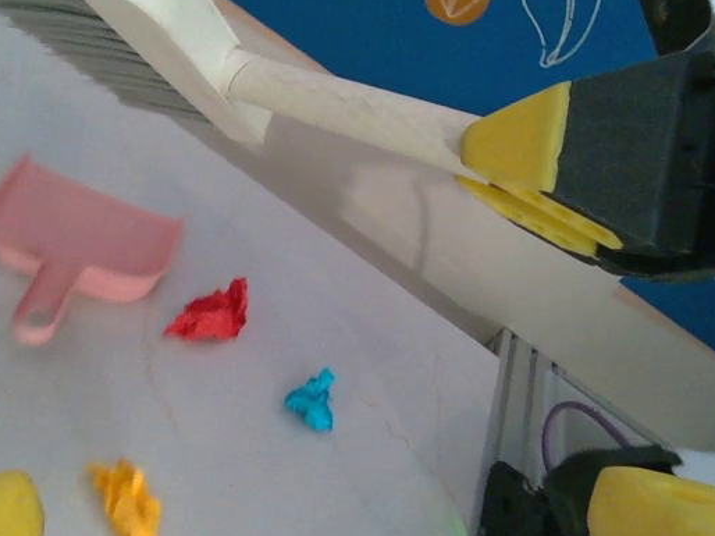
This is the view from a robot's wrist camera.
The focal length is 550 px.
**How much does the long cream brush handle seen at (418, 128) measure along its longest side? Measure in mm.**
about 95 mm

